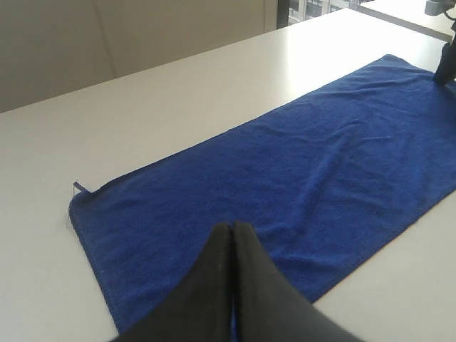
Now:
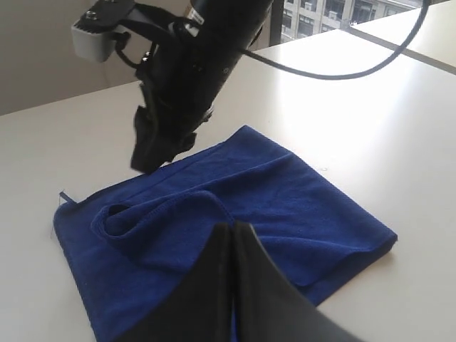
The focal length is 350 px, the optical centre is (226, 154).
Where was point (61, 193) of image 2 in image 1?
[75, 183]
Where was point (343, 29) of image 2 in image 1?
[351, 8]
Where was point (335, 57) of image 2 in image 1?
[345, 37]
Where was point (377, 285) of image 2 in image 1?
[394, 265]
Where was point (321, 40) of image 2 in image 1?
[330, 20]
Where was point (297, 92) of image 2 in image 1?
[306, 74]
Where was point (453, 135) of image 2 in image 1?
out of view
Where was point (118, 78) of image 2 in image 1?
[125, 68]
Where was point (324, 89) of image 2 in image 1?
[334, 70]
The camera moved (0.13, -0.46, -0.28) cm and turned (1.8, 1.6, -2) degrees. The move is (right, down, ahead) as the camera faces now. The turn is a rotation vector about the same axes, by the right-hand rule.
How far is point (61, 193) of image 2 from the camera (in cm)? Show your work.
Same point in image 1: (75, 183)
Lens distortion: small
With the camera's turn undone = (75, 183) rotated by (-1.8, -1.6, 2) degrees = (62, 189)
Shift in y = 189 - 193 = -4 px, too small to triangulate
Depth: about 46.7 cm
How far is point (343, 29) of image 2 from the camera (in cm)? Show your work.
Same point in image 1: (351, 8)
Lens distortion: small
With the camera's turn undone = (351, 8) rotated by (-1.8, -1.6, 2) degrees = (343, 26)
Shift in y = 26 - 29 = -3 px, too small to triangulate
Depth: about 98.6 cm
